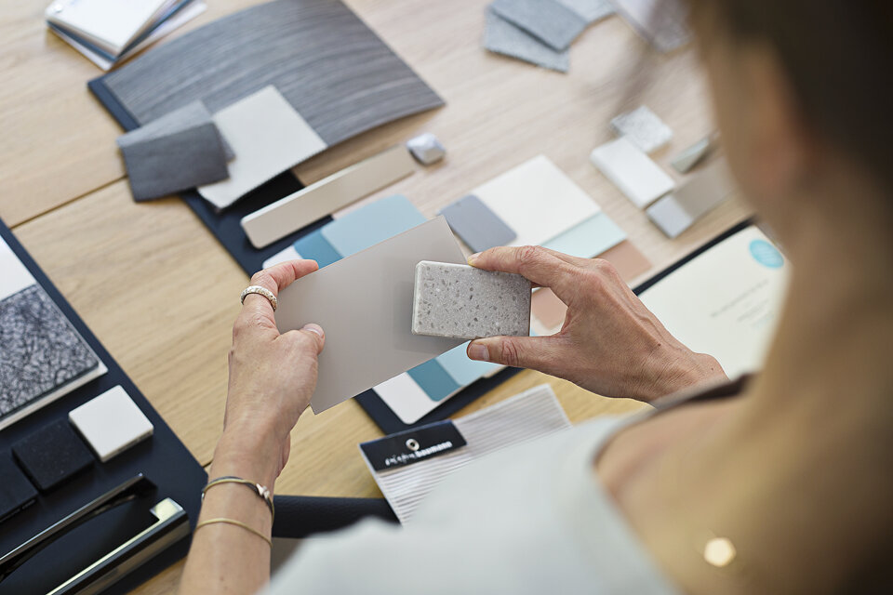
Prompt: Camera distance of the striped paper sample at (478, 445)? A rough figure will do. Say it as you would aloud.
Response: Eight hundred fifty millimetres

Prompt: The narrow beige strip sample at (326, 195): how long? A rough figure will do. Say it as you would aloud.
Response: One hundred fifty-eight millimetres

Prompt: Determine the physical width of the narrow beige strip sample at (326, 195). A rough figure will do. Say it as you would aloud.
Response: Thirty millimetres

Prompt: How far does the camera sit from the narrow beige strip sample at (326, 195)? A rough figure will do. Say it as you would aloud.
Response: Nine hundred sixty-seven millimetres

